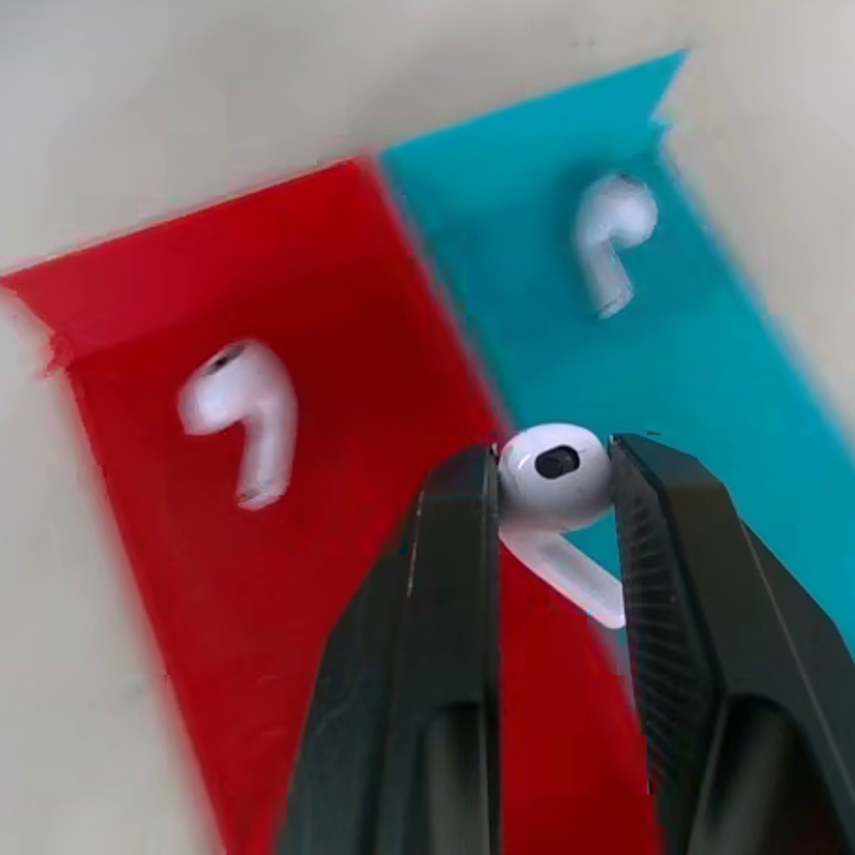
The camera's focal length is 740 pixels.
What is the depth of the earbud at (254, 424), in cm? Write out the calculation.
Actual size ≈ 3.4 cm
Endpoints: (208, 361), (290, 474)
Size in pixels = √((290 − 208)² + (474 − 361)²) = 140 px
Distance = focal length × actual size / size in pixels = 740 × 3.4 / 140 = 18.0 cm
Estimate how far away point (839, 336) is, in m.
0.21
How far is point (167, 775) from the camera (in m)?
0.15
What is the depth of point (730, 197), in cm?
21.8
